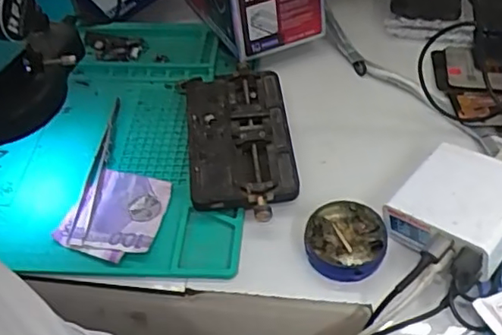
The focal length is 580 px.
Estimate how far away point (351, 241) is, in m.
0.439
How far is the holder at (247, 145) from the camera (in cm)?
50.7
